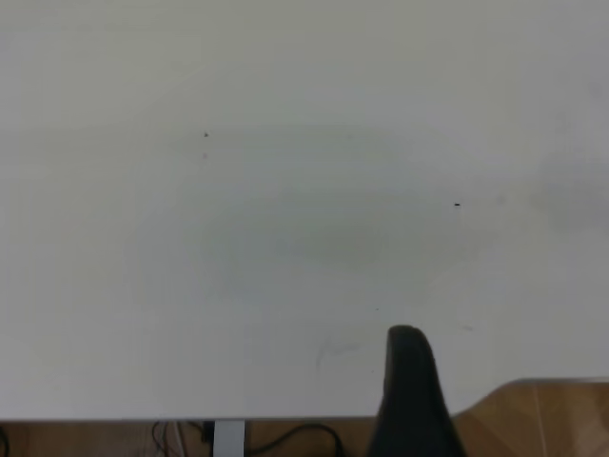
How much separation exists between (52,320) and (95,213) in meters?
0.088

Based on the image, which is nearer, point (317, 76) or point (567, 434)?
point (317, 76)

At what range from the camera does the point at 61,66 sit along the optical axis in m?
0.521

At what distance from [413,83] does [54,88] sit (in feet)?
1.021

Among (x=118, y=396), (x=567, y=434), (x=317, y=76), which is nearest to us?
(x=118, y=396)

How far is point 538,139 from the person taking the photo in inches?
18.83

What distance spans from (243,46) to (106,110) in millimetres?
132

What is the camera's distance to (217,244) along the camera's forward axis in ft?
1.490

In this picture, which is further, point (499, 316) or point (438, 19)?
point (438, 19)

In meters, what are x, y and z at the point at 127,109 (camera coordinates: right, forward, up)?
(-0.156, 0.502, 0.107)

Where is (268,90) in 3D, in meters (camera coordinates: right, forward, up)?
(-0.036, 0.504, 0.125)

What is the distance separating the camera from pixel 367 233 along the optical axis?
45.3cm

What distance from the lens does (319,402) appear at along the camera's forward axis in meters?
0.408

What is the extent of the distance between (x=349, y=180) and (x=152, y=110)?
180mm

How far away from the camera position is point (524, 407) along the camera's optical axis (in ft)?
4.036

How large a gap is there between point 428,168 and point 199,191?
0.612 ft

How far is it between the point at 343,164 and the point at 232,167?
0.300ft

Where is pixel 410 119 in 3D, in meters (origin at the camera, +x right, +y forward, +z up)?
(0.083, 0.489, 0.097)

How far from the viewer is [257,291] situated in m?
0.439

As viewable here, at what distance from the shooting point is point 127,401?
0.412 meters

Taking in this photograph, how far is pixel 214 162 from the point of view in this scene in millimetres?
481

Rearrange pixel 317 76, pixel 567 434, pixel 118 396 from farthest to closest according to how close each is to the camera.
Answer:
pixel 567 434 > pixel 317 76 > pixel 118 396
